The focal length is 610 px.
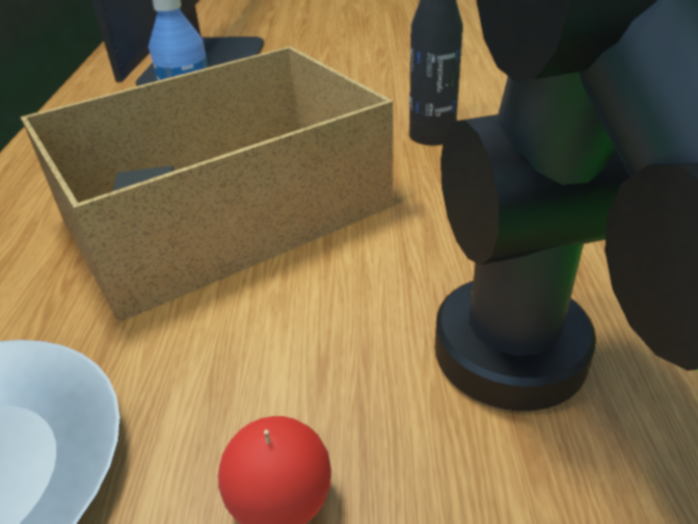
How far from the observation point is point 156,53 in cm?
71.0

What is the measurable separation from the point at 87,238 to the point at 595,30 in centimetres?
38.9

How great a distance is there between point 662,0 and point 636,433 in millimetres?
294

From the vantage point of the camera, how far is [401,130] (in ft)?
2.612

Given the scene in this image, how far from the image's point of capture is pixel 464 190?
0.379 meters

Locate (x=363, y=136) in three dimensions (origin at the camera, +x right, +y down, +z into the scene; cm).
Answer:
(1.4, -12.0, 58.4)

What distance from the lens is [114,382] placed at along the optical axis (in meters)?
0.480

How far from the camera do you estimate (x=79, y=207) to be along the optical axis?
46.1 centimetres

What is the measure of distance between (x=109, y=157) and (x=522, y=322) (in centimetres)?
47.3

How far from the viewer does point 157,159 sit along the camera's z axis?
0.689 metres

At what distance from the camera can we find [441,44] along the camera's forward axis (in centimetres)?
68.1

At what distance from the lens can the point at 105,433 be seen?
16.38 inches

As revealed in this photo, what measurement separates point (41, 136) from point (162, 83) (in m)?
0.133

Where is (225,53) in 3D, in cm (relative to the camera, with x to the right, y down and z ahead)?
(-20.7, -35.0, 102.6)

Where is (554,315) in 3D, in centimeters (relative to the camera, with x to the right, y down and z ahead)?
(14.1, 3.7, 41.7)

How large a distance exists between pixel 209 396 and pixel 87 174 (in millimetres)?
322

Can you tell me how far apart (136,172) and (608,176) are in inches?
18.00

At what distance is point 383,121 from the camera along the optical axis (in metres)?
0.589
